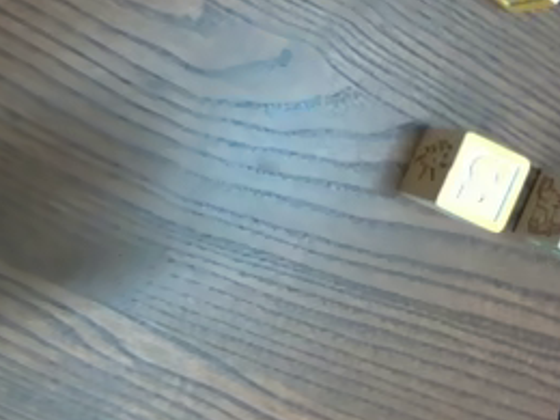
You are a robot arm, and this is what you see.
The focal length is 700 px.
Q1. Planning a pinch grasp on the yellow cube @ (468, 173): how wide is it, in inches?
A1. 1.7 inches

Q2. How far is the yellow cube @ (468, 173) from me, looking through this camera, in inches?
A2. 10.3 inches

